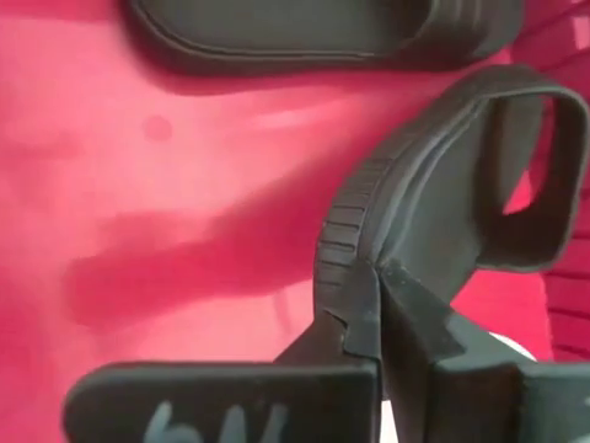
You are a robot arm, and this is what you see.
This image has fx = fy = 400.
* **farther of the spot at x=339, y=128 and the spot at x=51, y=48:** the spot at x=339, y=128
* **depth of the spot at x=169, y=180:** 0.226 m
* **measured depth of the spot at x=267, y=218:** 0.248 m
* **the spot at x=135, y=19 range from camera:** 0.205 m
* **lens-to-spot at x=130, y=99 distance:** 0.220 m
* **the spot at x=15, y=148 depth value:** 0.200 m
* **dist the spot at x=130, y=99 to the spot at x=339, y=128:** 0.127 m
